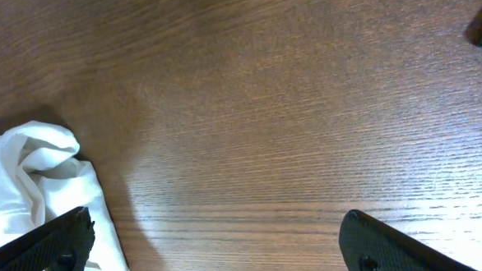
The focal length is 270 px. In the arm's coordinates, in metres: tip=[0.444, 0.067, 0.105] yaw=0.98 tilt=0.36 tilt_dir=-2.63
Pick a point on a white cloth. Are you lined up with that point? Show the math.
White cloth: at (24, 181)
Spot straight below the gripper: (266, 133)
Gap right in the picture ≈ -0.220 m
Gap up in the picture ≈ -0.060 m
Picture right, in the arm's axes = (cos(yaw), sin(yaw)) = (cos(0.98), sin(0.98)) = (0.557, 0.830)
Picture up, in the arm's axes = (-sin(yaw), cos(yaw)) = (-0.830, 0.557)
Move = gap right * picture right + gap up * picture up = -0.220 * (0.557, 0.830) + (-0.060) * (-0.830, 0.557) = (-0.073, -0.216) m
Target = tip + move = (0.444, 0.067) + (-0.073, -0.216) = (0.371, -0.149) m
Length of the move = sqrt((-0.073)^2 + (-0.216)^2) = 0.228 m
Lined up (within 0.02 m)? 0.228 >= 0.02, so no
